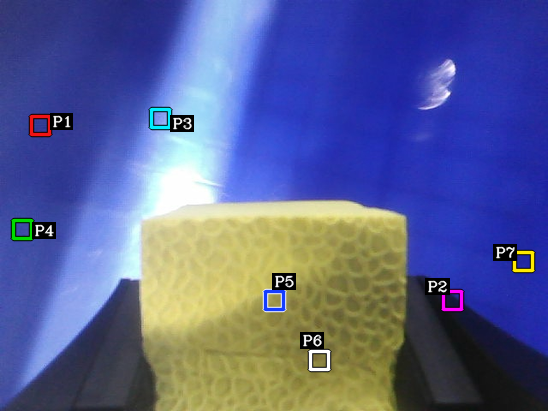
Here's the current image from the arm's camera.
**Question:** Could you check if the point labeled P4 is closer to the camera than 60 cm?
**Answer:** Yes.

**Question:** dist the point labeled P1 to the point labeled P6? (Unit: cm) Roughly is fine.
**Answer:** 24

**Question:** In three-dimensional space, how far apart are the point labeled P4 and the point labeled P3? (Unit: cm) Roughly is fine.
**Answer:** 10

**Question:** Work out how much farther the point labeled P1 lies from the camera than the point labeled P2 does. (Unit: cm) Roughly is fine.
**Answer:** 16

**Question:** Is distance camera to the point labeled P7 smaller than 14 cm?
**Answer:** No.

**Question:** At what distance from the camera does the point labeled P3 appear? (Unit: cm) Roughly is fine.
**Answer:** 28

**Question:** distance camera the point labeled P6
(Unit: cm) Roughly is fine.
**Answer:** 9

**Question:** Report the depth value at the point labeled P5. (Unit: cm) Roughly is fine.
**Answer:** 9

